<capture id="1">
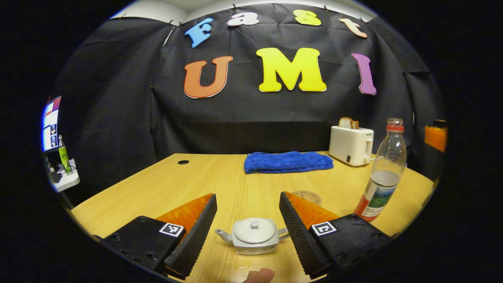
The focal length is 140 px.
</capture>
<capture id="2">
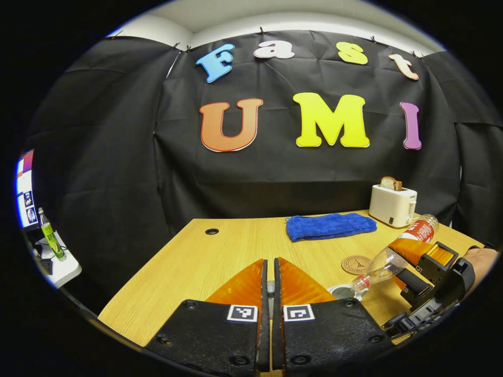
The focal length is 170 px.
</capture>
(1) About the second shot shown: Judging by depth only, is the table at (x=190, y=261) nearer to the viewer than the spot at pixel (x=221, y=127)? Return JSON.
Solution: {"estimate": true}
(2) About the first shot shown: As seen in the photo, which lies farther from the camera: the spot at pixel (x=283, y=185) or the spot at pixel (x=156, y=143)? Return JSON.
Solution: {"estimate": "spot at pixel (x=156, y=143)"}
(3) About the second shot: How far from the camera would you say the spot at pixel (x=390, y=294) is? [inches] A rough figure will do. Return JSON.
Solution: {"estimate_in": 7}
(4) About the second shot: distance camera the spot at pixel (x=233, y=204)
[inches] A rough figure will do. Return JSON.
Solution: {"estimate_in": 29}
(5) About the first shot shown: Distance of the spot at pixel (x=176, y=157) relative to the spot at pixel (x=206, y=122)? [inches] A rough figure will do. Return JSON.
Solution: {"estimate_in": 10}
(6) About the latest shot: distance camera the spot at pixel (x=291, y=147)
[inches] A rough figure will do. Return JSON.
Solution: {"estimate_in": 26}
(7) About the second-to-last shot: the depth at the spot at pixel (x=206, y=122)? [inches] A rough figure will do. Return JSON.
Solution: {"estimate_in": 26}
